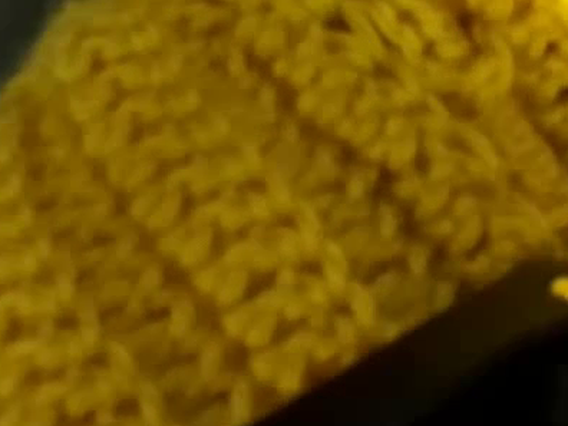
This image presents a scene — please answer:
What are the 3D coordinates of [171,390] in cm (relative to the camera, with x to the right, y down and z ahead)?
(-1.3, 2.2, 14.3)

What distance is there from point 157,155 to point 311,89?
0.023 meters

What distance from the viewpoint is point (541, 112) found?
0.147m

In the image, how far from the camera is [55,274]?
0.153m

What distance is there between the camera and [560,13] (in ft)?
0.482

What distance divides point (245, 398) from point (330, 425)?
0.040m

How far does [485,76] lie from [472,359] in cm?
5.4

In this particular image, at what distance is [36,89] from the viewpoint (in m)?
0.166

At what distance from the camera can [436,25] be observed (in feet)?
0.496

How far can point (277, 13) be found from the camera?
0.154 meters

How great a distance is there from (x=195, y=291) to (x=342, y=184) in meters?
0.024

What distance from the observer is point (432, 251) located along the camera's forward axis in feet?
0.468

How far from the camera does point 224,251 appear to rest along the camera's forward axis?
0.477ft

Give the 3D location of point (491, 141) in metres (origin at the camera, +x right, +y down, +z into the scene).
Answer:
(0.029, -0.010, 0.146)

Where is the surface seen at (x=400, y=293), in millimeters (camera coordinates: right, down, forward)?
(16, 11, 142)

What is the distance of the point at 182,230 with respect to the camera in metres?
0.147
